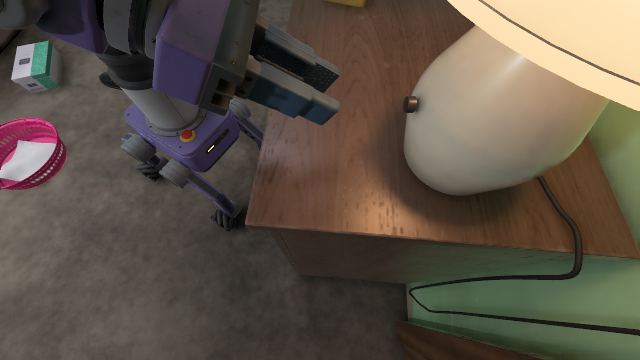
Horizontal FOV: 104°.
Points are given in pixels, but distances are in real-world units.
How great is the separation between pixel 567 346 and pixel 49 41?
2.543m

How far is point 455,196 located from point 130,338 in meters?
1.173

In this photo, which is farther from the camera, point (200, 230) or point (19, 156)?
point (19, 156)

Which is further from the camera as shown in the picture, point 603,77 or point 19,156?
point 19,156

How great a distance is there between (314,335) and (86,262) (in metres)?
0.947

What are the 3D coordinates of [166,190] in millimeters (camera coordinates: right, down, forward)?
(-696, 48, 1152)

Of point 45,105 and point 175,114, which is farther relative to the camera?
point 45,105

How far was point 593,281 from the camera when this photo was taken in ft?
1.099

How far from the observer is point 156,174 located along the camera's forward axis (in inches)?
44.16

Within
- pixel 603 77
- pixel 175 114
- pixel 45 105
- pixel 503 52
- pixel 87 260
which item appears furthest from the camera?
pixel 45 105

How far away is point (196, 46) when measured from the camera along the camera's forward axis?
0.490 ft

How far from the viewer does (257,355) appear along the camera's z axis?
35.42 inches

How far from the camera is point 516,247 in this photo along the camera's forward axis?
11.24 inches

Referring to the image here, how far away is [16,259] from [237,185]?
89.2cm

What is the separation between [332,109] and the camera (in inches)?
8.62

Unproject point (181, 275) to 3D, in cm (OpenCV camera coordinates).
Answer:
(-54.7, 37.7, 100.3)

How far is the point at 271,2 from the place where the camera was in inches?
69.04

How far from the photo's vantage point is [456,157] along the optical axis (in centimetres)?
22.4

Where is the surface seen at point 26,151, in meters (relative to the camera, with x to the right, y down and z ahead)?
(-1.394, -0.135, 1.206)

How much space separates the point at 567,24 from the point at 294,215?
25.4cm

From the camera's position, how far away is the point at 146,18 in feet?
0.494

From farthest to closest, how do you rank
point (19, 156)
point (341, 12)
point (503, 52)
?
point (19, 156), point (341, 12), point (503, 52)

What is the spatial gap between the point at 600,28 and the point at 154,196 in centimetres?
135.0
